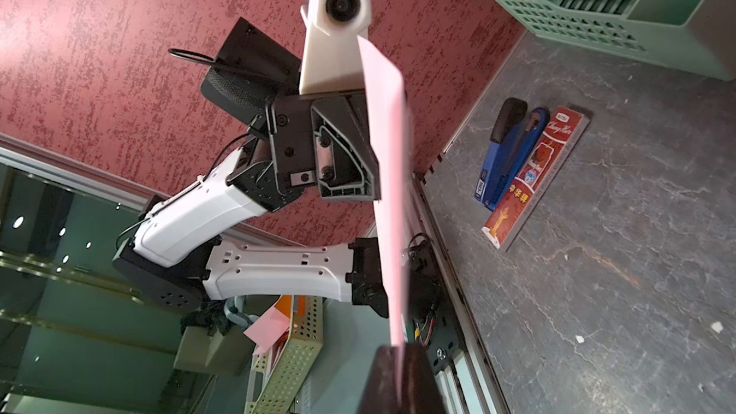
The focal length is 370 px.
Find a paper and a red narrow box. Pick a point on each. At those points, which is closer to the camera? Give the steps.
Paper: pixel (271, 326), depth ≈ 85.1 cm
Red narrow box: pixel (565, 126), depth ≈ 47.2 cm
Comparison: 47.2 < 85.1
Closer: red narrow box
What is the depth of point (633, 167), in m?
0.389
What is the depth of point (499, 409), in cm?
40.8
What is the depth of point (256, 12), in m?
0.647
